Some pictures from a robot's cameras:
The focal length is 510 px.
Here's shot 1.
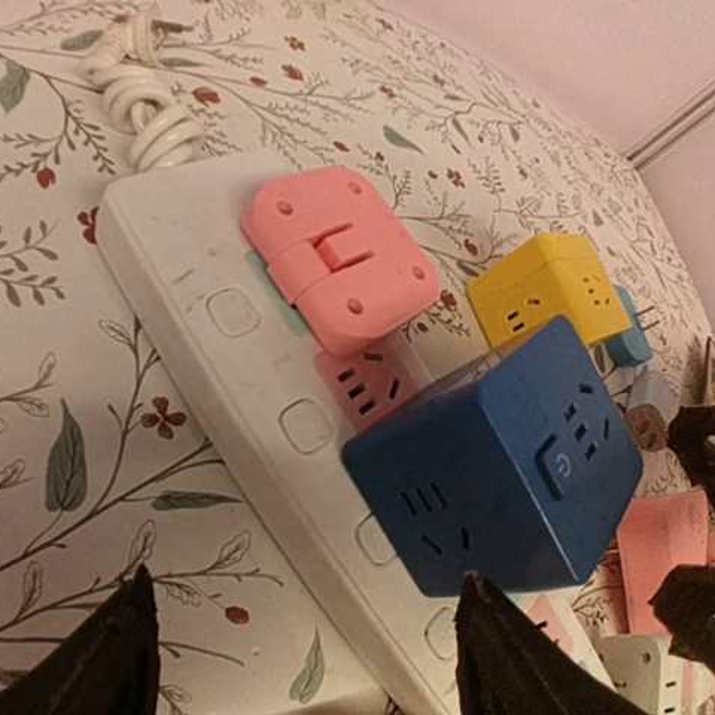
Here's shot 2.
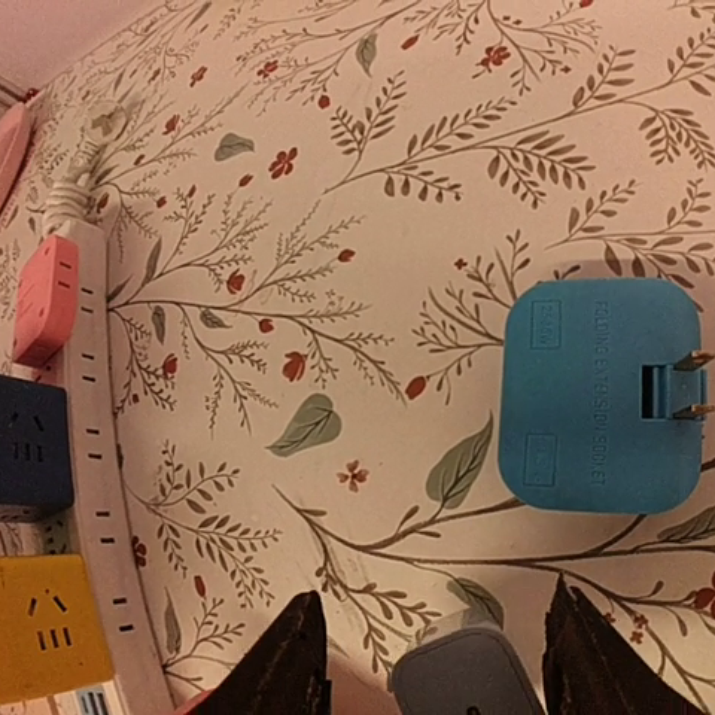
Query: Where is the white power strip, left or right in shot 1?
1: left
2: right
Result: 1
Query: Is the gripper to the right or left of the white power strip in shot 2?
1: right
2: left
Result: 1
